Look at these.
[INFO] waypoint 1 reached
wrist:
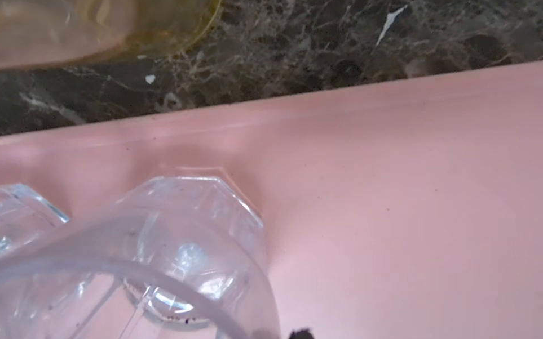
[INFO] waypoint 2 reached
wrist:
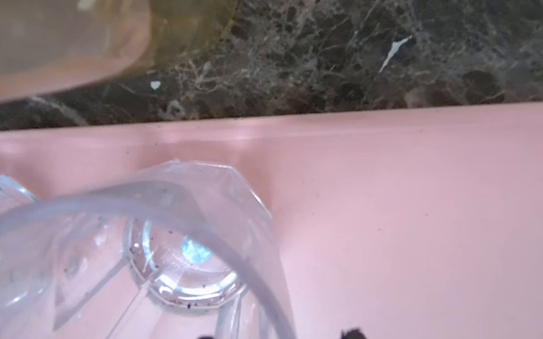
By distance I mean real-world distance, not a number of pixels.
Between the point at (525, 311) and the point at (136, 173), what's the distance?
About 0.181 m.
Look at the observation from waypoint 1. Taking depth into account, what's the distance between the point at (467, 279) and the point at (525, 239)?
About 0.029 m.
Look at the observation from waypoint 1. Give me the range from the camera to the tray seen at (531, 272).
About 0.161 m.
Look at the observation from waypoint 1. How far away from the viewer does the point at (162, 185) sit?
About 0.163 m.
